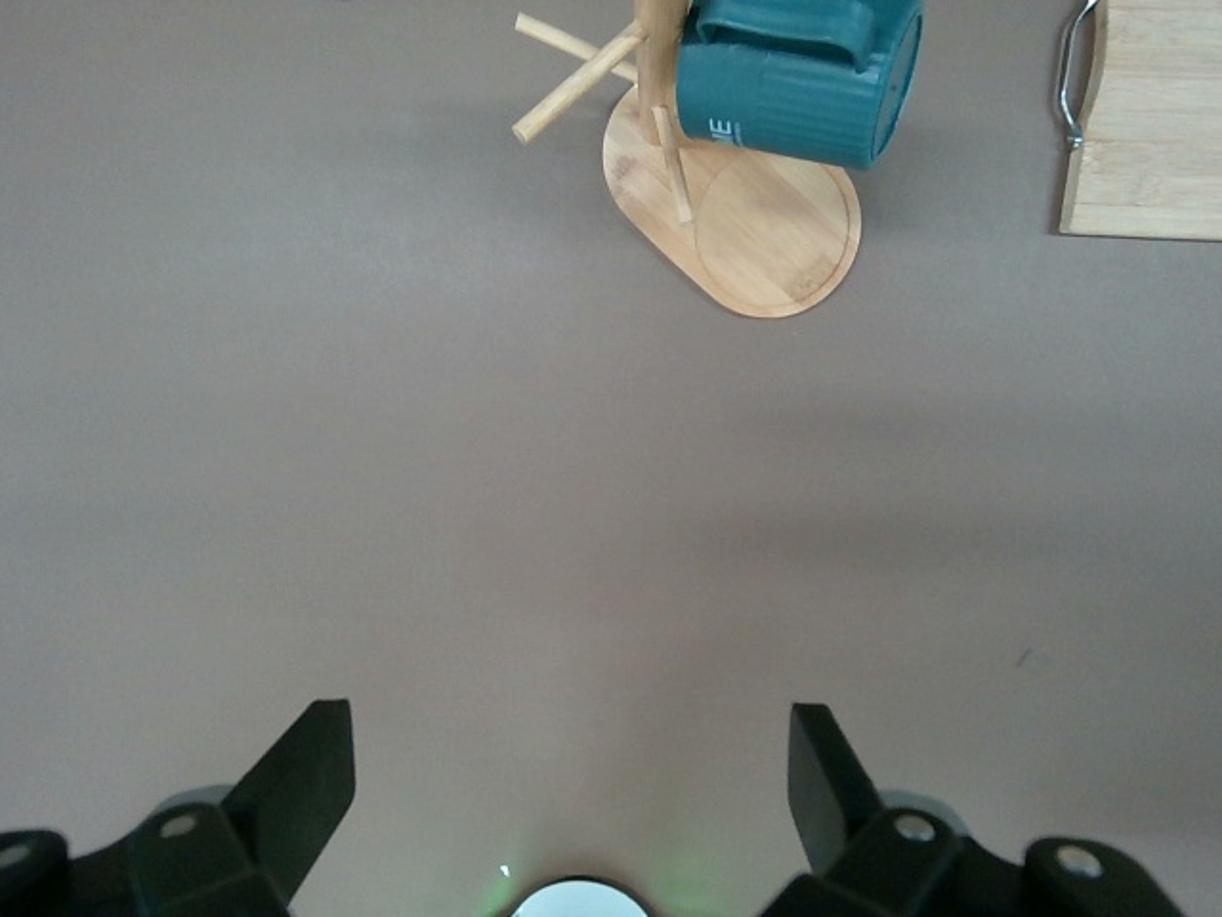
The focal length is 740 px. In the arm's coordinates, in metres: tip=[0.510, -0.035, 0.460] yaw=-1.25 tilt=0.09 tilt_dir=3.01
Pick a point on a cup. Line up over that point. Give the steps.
Cup: at (802, 79)
Going straight down, the gripper lands at: (625, 448)
Error right in the image ≈ 0.090 m
Error up in the image ≈ 0.203 m
Image right, in the arm's axes = (cos(yaw), sin(yaw)) = (cos(-1.25), sin(-1.25)) = (0.315, -0.949)
Image up, in the arm's axes = (-sin(yaw), cos(yaw)) = (0.949, 0.315)
Move = error right · image right + error up · image up = 0.090 · (0.315, -0.949) + 0.203 · (0.949, 0.315) = (0.221, -0.021) m
Goal = tip + move = (0.510, -0.035) + (0.221, -0.021) = (0.731, -0.056) m
Distance to move = √(0.221² + (-0.021)²) = 0.222 m
Lined up before moving (within 0.02 m)? 0.222 ≥ 0.02, so no
